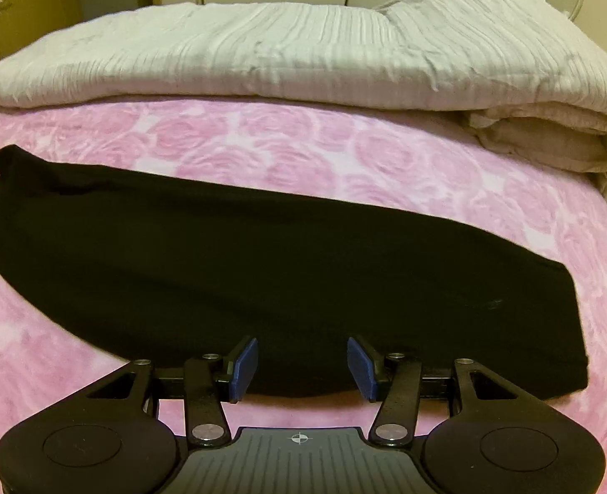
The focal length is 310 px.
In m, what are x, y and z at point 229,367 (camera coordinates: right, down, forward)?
(-0.023, 0.038, 0.090)

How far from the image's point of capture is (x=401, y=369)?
0.275 ft

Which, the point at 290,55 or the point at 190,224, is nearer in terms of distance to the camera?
the point at 190,224

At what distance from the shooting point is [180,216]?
35.8 cm

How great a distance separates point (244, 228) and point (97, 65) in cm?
57.4

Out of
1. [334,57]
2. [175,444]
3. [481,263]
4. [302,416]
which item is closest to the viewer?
[175,444]

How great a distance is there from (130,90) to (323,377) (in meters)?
0.652

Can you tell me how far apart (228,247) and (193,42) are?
1.604 feet

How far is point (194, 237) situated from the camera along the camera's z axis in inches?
13.40

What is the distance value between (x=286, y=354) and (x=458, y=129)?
0.548m

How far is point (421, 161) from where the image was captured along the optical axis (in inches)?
18.60

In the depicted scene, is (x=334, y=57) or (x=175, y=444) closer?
(x=175, y=444)

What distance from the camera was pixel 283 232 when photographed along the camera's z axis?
35.4 centimetres

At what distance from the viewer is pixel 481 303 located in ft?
1.013

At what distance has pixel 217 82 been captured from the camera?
50.8cm

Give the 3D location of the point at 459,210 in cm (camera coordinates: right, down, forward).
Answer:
(23.0, -5.6, 41.3)

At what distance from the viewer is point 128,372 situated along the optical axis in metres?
0.074

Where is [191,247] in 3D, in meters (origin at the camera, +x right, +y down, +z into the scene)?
(-0.126, -0.001, 0.332)

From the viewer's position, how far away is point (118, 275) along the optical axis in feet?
0.986

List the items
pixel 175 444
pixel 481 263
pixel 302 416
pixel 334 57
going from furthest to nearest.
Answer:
1. pixel 334 57
2. pixel 481 263
3. pixel 302 416
4. pixel 175 444

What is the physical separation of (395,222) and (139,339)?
315 millimetres

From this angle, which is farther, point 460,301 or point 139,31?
point 139,31

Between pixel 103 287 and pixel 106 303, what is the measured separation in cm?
2.2
